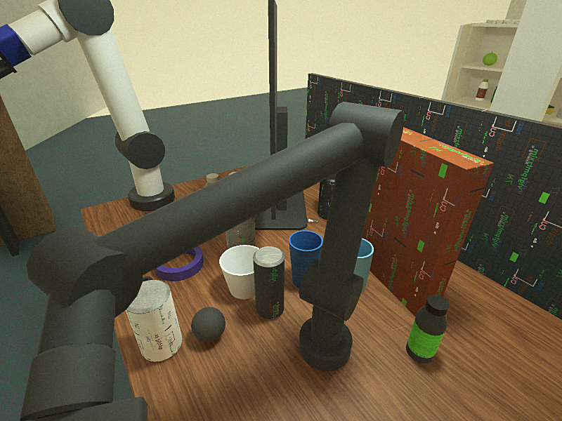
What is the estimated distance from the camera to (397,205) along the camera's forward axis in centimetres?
57.1

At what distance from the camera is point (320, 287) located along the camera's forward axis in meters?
0.437

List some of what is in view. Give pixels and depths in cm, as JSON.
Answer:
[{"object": "ball", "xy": [208, 324], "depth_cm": 51.5}, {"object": "cup", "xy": [239, 265], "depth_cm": 66.2}, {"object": "can", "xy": [155, 321], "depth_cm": 46.6}]

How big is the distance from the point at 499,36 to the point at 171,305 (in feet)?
8.152

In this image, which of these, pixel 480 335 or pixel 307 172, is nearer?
pixel 307 172

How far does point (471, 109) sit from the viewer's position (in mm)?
737

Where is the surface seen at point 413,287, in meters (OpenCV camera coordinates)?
(0.240, 0.139, 0.578)

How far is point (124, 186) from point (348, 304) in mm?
2523

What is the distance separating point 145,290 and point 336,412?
0.328 metres

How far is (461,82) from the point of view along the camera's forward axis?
208.4 cm

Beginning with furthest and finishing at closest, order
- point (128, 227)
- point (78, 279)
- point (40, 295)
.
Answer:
point (40, 295) > point (128, 227) > point (78, 279)

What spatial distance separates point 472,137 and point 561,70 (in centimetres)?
102.2

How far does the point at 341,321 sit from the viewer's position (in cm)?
47.0

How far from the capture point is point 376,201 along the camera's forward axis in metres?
0.624

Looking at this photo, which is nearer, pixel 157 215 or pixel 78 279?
pixel 78 279

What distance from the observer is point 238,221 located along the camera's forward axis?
0.319 meters

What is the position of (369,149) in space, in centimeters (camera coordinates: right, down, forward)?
(9.8, -6.8, 35.3)

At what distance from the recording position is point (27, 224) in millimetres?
1925
